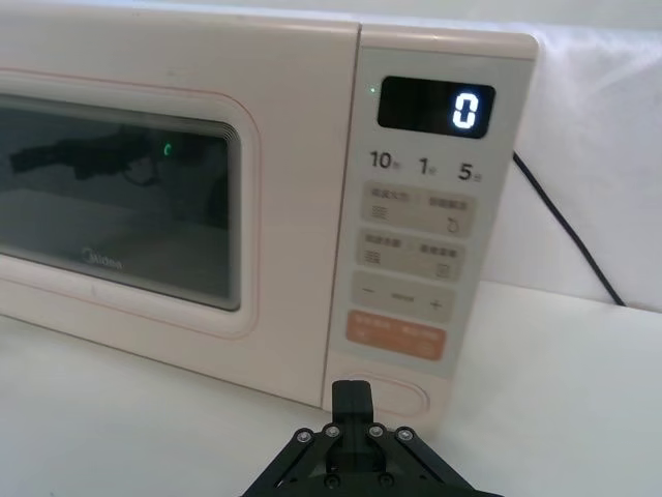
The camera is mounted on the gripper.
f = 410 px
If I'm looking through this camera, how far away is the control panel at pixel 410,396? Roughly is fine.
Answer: Approximately 0.28 m
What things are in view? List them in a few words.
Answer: microwave, black cable, black gripper, white surface
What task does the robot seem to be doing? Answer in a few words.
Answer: operating a microwave
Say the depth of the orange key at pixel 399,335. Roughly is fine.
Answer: Approximately 0.26 m
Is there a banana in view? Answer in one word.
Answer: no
